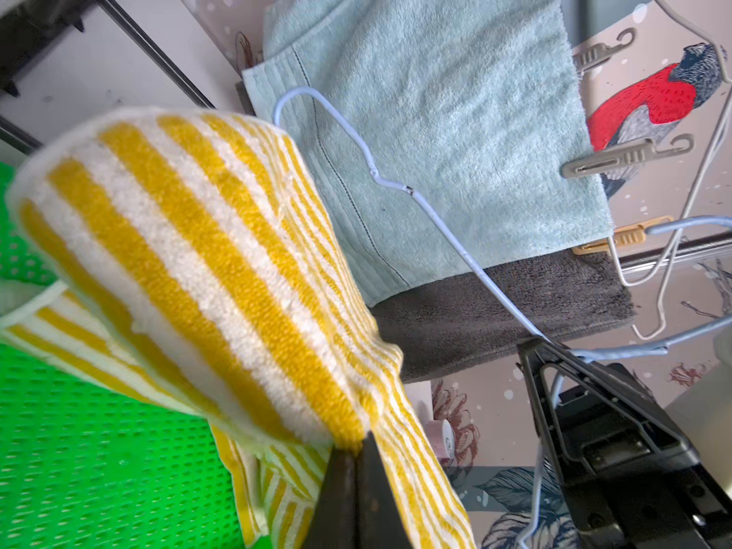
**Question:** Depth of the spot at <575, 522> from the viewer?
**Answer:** 17.3 centimetres

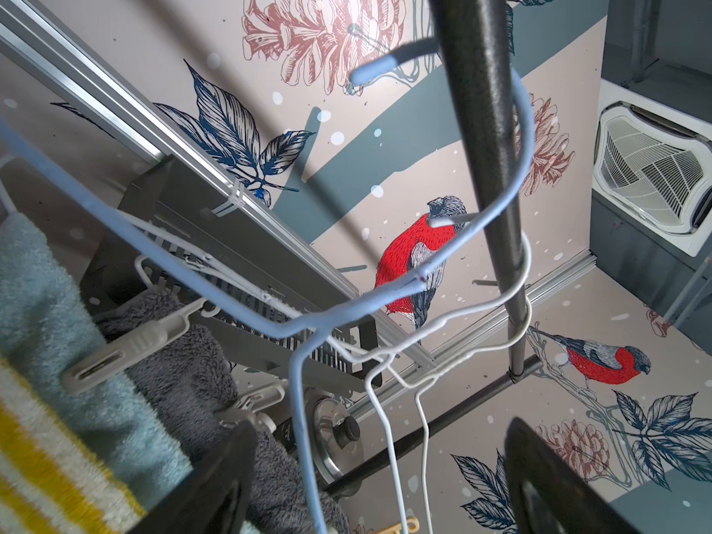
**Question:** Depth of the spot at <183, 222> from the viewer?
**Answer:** 33.0 centimetres

